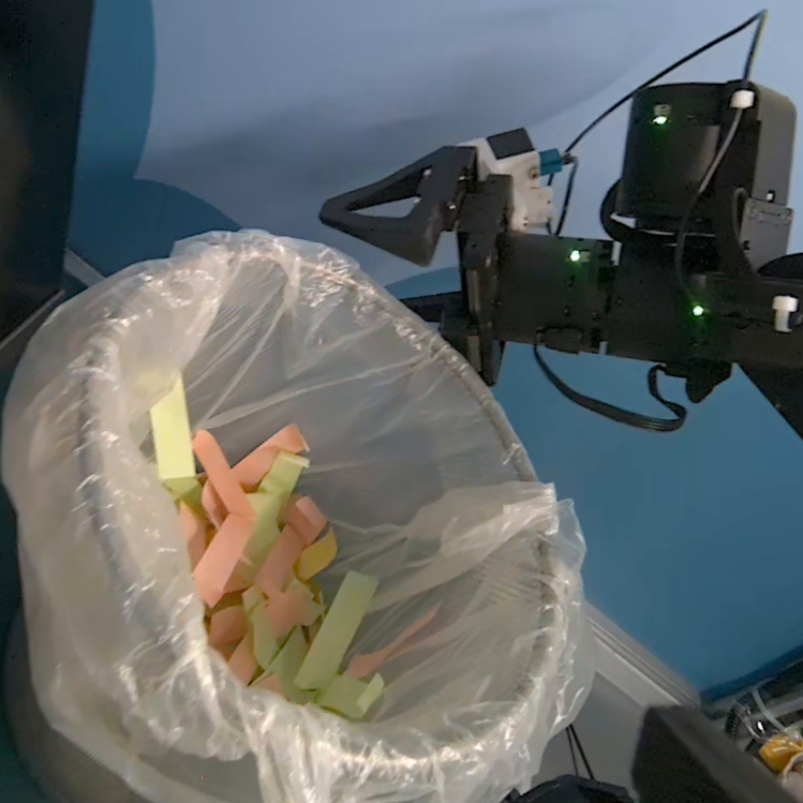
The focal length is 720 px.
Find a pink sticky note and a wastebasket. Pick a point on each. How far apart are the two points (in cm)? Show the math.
Pink sticky note: at (226, 550), depth ≈ 44.1 cm
Wastebasket: at (298, 787), depth ≈ 24.9 cm
Difference in the image plane ≈ 4.6 cm
Depth difference = 44.1 - 24.9 = 19.2 cm
Distance = √(difference in the image plane² + depth difference²) = √(4.6² + 19.2²) = 19.7 cm
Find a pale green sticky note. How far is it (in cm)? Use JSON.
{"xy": [355, 595], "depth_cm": 44.9}
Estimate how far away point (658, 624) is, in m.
0.705
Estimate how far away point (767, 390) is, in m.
0.322
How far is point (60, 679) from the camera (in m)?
0.277
